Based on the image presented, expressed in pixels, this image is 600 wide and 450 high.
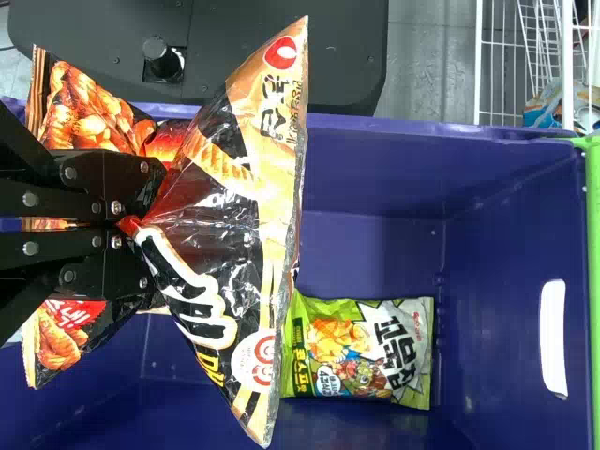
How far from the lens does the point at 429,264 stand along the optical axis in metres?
0.397

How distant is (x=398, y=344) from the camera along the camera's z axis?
0.365 meters

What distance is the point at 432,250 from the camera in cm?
40.0

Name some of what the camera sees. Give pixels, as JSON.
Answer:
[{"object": "black-and-orange snack bag", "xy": [211, 244]}, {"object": "green snack bag", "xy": [356, 352]}]
